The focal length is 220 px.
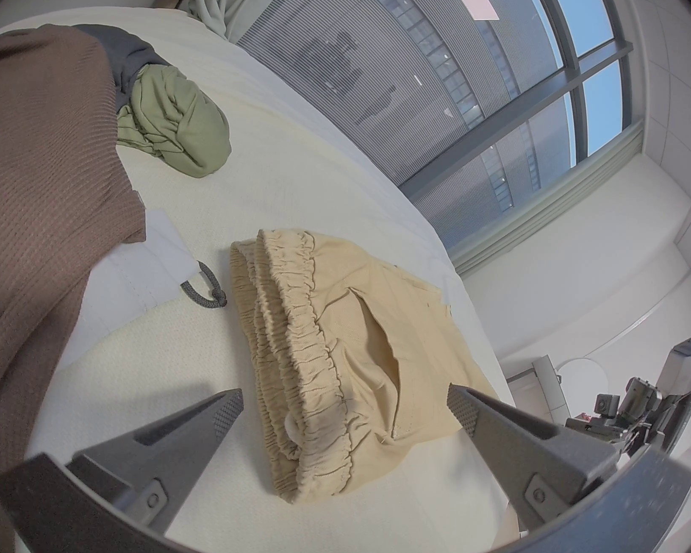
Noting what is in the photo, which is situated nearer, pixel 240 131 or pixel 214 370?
pixel 214 370

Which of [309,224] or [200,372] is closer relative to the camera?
[200,372]

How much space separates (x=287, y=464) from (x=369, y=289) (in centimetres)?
15.4

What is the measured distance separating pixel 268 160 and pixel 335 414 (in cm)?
28.4

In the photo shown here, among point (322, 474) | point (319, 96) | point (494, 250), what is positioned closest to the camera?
point (322, 474)

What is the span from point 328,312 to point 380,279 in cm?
11.2

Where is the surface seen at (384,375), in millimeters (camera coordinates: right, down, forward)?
(26, 65, 135)

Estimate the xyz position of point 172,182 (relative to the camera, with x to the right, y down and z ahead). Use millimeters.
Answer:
(-135, -74, 136)

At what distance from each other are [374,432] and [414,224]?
2.811 ft

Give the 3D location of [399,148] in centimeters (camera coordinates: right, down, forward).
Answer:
(34.0, -80.0, 124.1)

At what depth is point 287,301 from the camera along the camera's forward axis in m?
0.103

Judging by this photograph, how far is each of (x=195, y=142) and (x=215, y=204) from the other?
57 mm

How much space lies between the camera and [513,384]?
1.814m

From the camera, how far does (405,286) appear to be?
11.94 inches

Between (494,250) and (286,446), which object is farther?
(494,250)

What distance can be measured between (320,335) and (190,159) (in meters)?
0.176

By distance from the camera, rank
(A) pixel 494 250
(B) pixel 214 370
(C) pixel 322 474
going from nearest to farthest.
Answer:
(C) pixel 322 474
(B) pixel 214 370
(A) pixel 494 250

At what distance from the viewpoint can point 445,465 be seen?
19.7 centimetres

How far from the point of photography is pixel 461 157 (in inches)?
46.90

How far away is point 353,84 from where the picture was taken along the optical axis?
0.904 meters

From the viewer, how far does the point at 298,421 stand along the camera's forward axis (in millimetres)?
86

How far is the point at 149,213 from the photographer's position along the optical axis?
0.351 ft

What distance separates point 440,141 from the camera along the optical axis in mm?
1224
